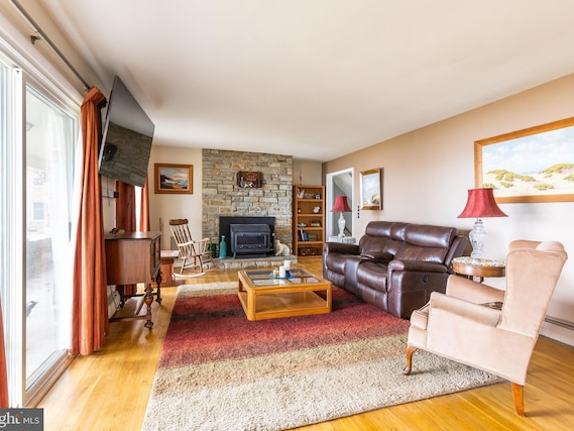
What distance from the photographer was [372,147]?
18.1 feet

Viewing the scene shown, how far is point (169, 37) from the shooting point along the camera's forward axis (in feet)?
7.12

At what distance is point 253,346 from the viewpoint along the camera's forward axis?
2491mm

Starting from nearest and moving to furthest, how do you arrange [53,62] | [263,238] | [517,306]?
[517,306] < [53,62] < [263,238]

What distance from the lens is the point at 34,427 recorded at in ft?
4.50

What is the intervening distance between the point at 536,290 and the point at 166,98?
3.62m

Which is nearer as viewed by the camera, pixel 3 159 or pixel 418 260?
pixel 3 159

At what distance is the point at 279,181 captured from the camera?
664cm

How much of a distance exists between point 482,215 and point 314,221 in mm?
4887

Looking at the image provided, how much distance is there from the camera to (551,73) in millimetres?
2574

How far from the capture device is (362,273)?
3.58 meters

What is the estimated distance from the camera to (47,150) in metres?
2.23

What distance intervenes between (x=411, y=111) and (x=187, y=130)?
329cm

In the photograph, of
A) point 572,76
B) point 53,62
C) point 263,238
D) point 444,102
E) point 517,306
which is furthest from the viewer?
point 263,238

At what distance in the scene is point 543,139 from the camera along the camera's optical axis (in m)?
2.77

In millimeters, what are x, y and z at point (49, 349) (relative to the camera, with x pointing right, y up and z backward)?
(-1747, -992, -2282)

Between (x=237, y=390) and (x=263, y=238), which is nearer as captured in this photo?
(x=237, y=390)

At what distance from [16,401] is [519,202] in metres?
4.20

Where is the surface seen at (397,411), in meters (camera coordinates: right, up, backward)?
(0.63, -1.11, -1.69)

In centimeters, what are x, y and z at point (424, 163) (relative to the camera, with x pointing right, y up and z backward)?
(199, 76, -428)

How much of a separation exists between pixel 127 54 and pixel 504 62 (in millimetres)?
3031

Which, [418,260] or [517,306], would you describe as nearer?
[517,306]

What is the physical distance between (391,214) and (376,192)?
1.86 ft
